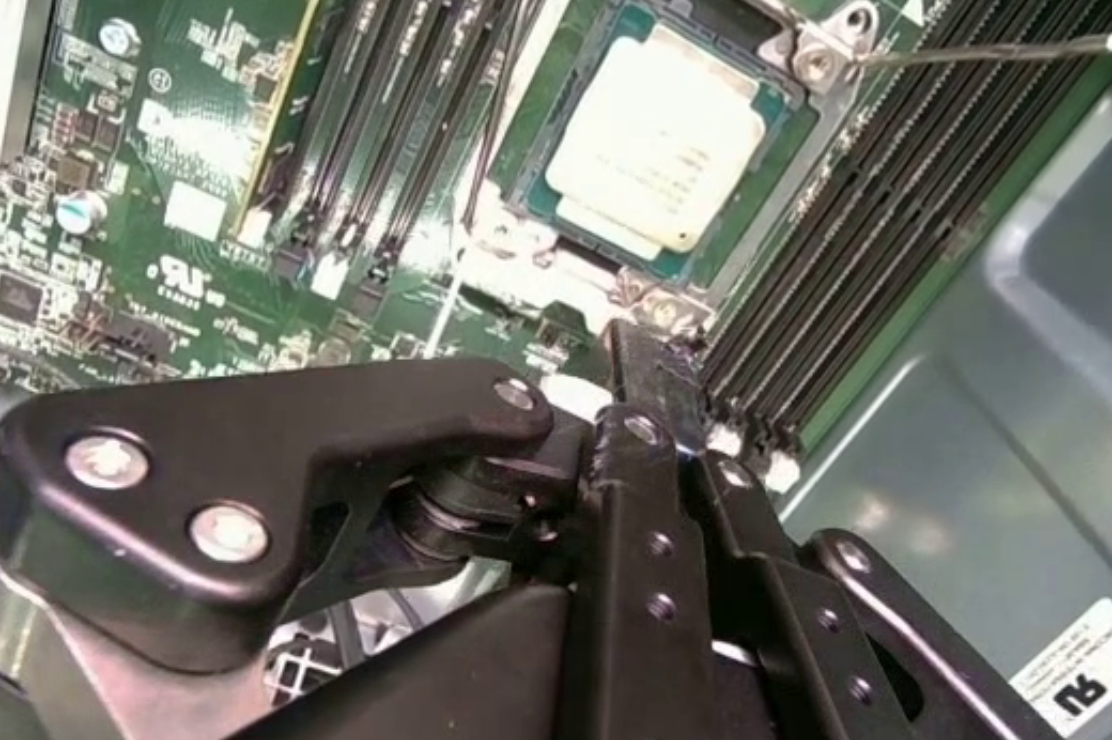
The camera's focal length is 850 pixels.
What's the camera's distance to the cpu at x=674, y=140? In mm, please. 200
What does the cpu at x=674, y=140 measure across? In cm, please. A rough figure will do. 4
